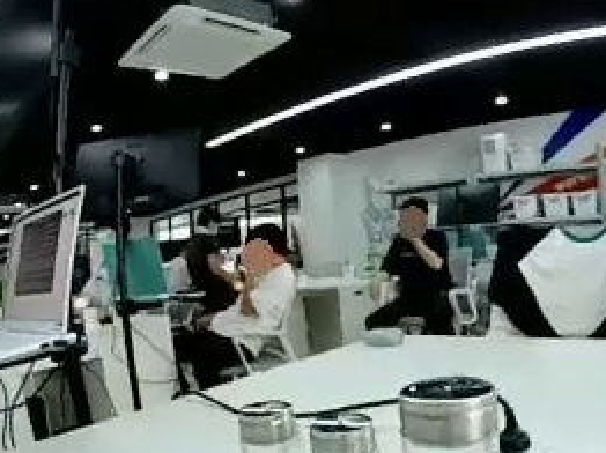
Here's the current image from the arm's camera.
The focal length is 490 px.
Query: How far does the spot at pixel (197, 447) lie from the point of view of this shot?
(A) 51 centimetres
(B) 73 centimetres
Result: A
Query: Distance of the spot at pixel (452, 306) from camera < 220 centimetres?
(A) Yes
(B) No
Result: B
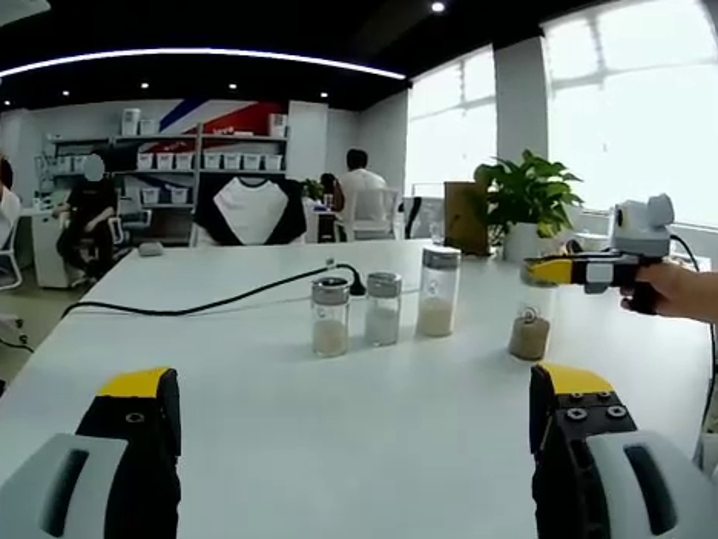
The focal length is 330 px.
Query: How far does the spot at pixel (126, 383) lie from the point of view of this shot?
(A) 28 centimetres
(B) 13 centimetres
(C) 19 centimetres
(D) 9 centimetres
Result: D
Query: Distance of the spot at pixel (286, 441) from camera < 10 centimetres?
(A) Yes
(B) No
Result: B
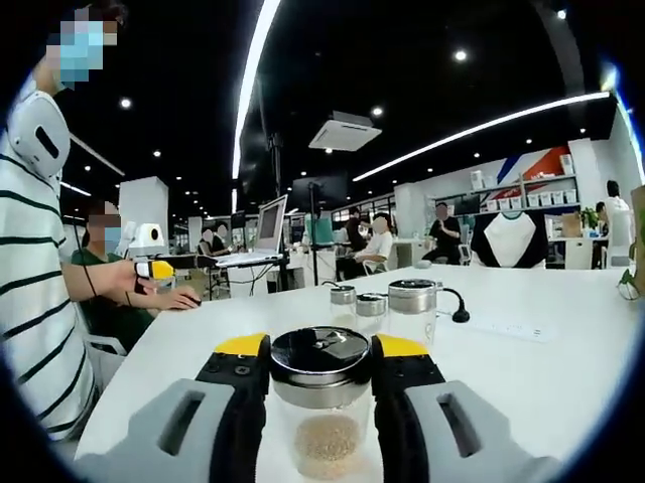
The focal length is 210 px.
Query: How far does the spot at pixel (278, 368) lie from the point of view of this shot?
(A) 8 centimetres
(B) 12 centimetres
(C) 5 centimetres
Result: A
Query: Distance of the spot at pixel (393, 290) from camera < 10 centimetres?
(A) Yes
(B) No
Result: B
